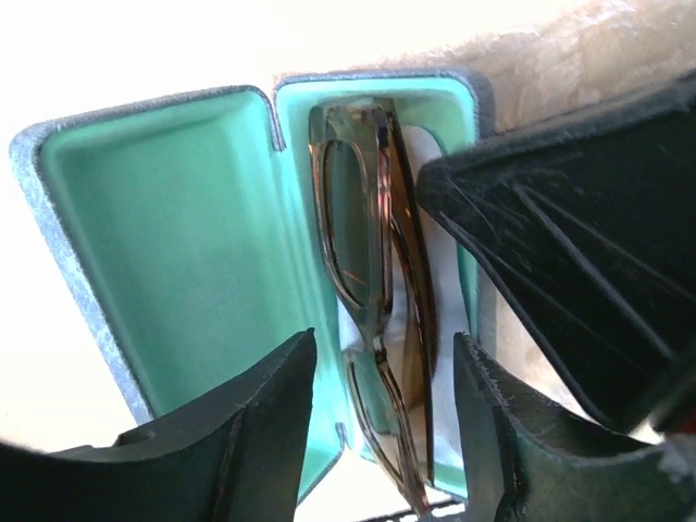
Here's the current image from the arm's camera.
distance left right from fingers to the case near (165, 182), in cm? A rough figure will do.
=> 6cm to the left.
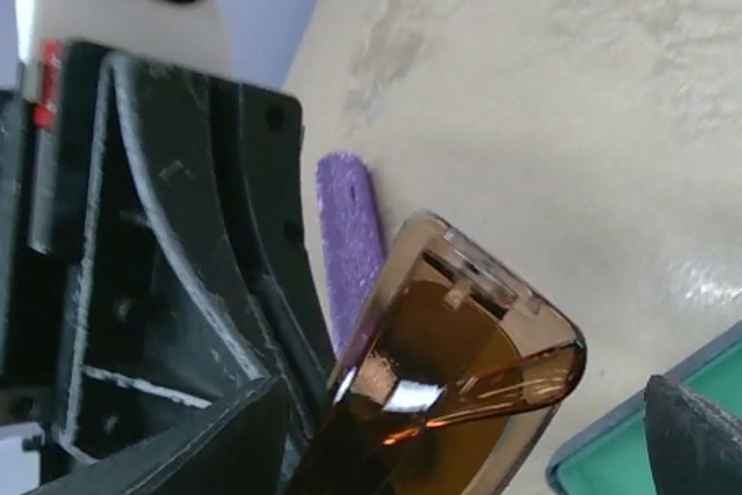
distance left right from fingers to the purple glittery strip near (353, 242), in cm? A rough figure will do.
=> 7cm to the left.
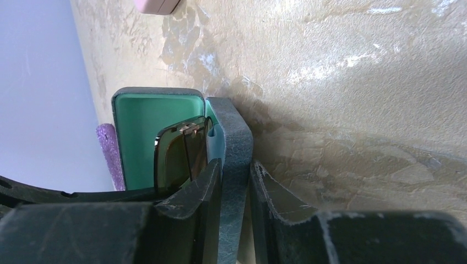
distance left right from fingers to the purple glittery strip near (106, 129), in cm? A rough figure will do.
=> 26cm to the left.
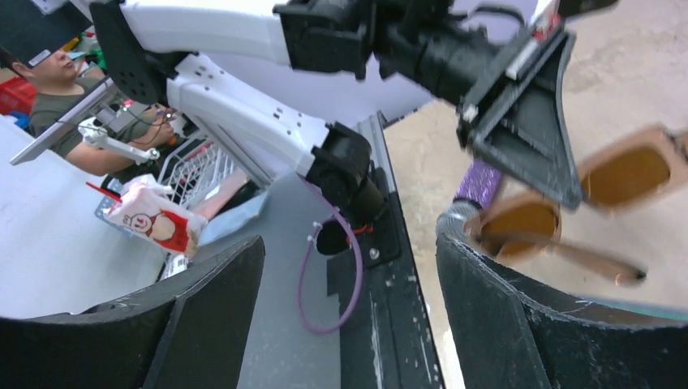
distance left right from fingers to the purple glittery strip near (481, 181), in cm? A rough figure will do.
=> 16cm to the right.
